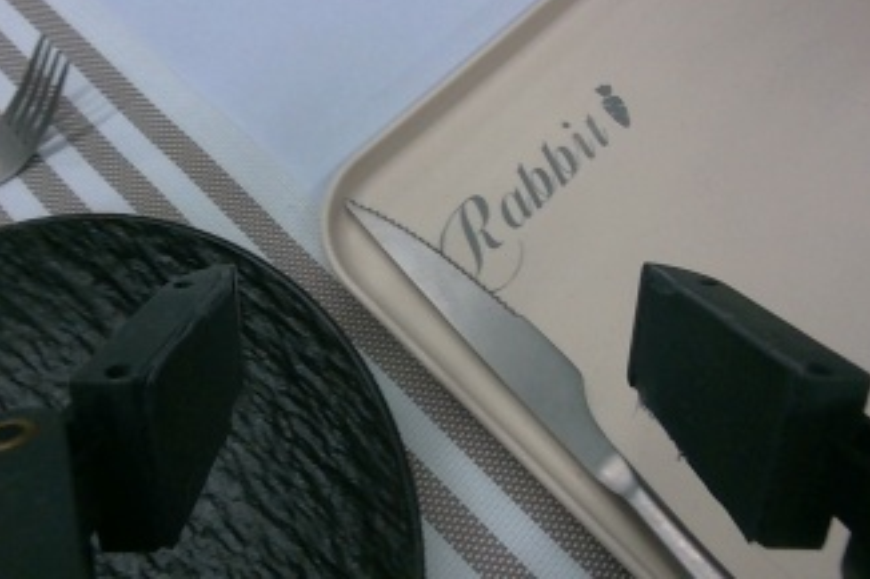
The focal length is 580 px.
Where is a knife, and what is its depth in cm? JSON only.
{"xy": [519, 353], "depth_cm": 18.9}
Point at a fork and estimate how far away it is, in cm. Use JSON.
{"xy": [1, 153], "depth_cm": 22.5}
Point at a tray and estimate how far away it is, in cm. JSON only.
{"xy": [732, 68], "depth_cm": 23.0}
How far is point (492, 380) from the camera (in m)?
0.187
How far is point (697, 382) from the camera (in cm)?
7.7
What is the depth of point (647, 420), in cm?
18.3
